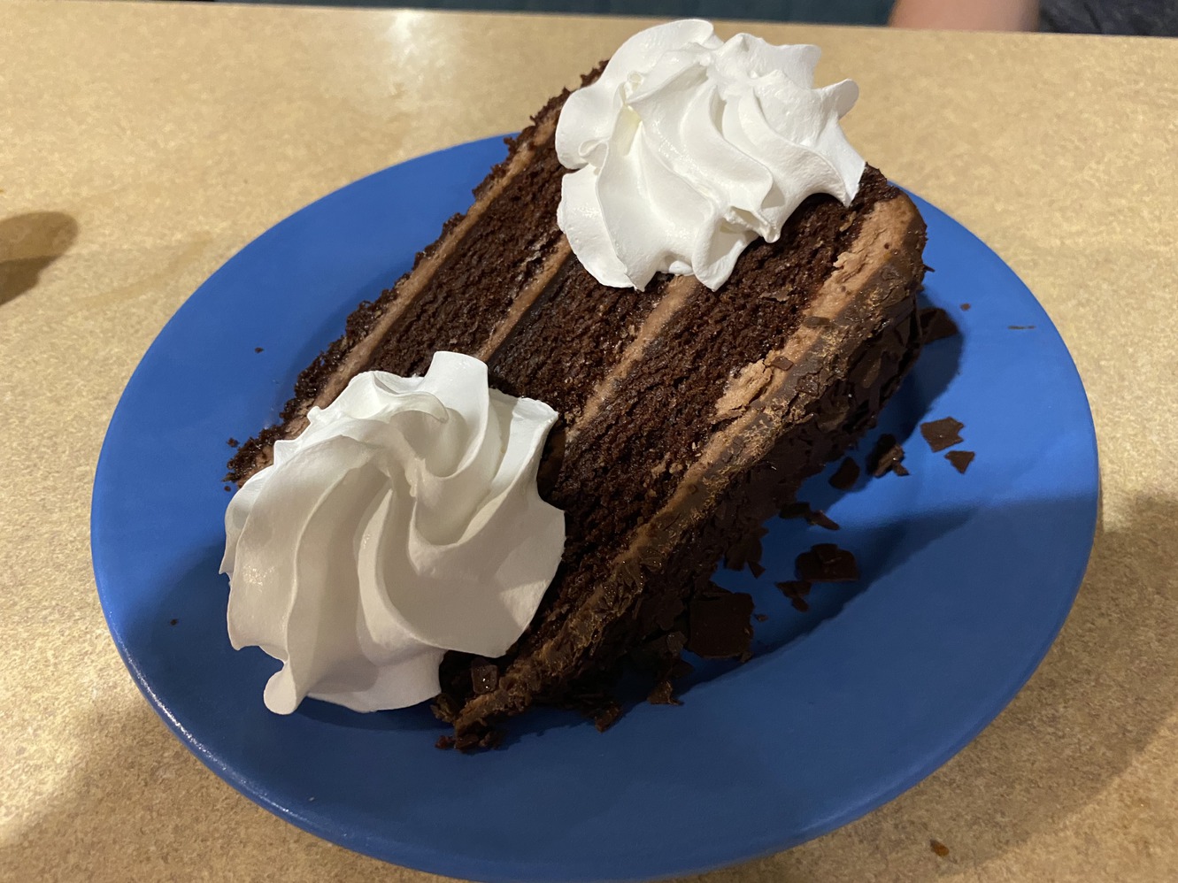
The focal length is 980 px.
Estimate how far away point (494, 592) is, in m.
0.197
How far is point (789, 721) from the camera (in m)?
0.186
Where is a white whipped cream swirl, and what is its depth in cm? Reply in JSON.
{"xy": [391, 536], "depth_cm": 19.0}
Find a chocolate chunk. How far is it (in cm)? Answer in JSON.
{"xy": [719, 624], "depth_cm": 20.8}
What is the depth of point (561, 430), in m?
0.218
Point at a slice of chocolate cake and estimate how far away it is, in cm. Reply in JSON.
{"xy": [640, 406], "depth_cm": 21.6}
